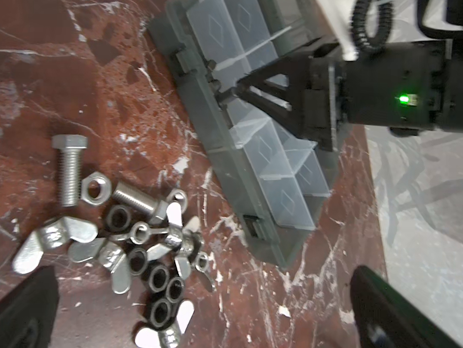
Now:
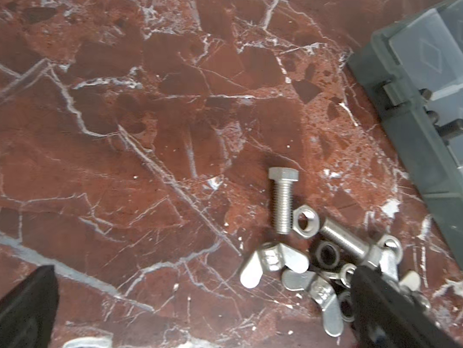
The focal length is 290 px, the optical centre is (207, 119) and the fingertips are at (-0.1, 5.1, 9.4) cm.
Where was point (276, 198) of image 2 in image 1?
[61, 169]
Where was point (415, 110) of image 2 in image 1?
[199, 78]
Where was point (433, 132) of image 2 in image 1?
[211, 98]
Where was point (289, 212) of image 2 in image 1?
[77, 182]
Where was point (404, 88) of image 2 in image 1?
[191, 57]
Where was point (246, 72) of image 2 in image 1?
[25, 22]
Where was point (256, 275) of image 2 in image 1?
[34, 257]
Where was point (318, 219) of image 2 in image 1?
[110, 184]
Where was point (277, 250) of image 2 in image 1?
[60, 225]
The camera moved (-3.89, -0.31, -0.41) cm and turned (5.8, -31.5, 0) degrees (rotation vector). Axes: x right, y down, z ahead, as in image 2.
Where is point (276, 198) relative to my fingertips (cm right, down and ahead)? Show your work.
Match in image 1: (61, 169)
Lens distortion: small
Corrected for the turn = (61, 169) rotated by (-5.8, 31.5, 0) degrees = (230, 194)
Shift in x = 230 − 276 = -46 px
Pixels from centre = 230 − 207 = 23 px
Depth = (focal length × move right − pixels from centre × move ahead) / shift = (290 × (-3.89) − 23 × (-0.41)) / (-46) = (-1128.1 − (-9.43)) / (-46) = -1118.67 / (-46) = 24.3 cm
Right of the camera ≈ 5.8 cm
Down from the camera ≈ 6.2 cm
Offset = (right, down, depth) − fingertips = (5.8, 6.2, 24.3) − (-0.1, 5.1, 9.4) = (5.9, 1.1, 14.9) cm
If I closed now, would that point be between the fingertips? no
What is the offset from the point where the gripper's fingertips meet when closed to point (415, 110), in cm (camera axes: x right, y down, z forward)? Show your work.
Match in image 1: (199, 78)
Lens distortion: small
Corrected for the turn = (199, 78) rotated by (-5.8, 31.5, 0) degrees = (373, 104)
Shift in x = 373 − 415 = -42 px
Pixels from centre = 373 − 207 = 166 px
Depth = (focal length × move right − pixels from centre × move ahead) / shift = (290 × (-3.89) − 166 × (-0.41)) / (-42) = (-1128.1 − (-68.06)) / (-42) = -1060.04 / (-42) = 25.2 cm
Right of the camera = (x − centre x) × depth / focal length = (415 − 207) × 25.2 / 290 = 18.1 cm
Down from the camera = (y − centre y) × depth / focal length = (110 − 119) × 25.2 / 290 = -0.8 cm
Offset = (right, down, depth) − fingertips = (18.1, -0.8, 25.2) − (-0.1, 5.1, 9.4) = (18.2, -5.9, 15.8) cm
If I closed now, would that point be between the fingertips? no
